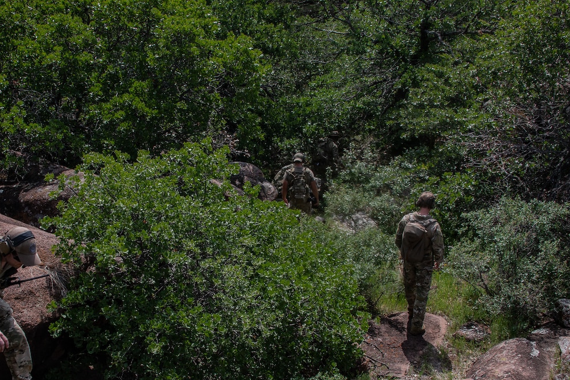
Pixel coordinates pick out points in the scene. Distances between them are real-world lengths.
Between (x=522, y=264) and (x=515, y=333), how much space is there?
92 cm

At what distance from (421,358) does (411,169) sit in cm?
521

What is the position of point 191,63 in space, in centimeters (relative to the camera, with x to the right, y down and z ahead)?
(-172, -228, 955)

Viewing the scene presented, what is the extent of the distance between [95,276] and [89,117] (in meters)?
4.50

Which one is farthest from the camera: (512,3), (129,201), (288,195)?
(512,3)

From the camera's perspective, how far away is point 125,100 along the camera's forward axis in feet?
27.3

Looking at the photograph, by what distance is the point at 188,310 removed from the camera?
14.8ft

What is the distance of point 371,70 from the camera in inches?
545

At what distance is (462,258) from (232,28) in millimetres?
8887

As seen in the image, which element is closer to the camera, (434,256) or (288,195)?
(434,256)

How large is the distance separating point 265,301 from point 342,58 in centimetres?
1019

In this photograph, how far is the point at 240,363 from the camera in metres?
4.82

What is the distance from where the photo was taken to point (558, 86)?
30.3ft

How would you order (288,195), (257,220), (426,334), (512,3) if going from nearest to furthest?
1. (257,220)
2. (426,334)
3. (288,195)
4. (512,3)

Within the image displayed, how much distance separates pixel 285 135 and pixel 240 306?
871 cm

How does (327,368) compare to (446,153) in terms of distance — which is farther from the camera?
(446,153)

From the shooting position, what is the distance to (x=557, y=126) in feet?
30.0

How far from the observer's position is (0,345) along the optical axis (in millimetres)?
3568

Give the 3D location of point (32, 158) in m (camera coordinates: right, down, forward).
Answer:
(-4.13, -0.53, 8.14)

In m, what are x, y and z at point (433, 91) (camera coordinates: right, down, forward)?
(3.03, -2.02, 11.61)

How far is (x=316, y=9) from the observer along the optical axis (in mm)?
17407

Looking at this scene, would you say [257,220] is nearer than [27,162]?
Yes

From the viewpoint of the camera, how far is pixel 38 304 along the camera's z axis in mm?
4664
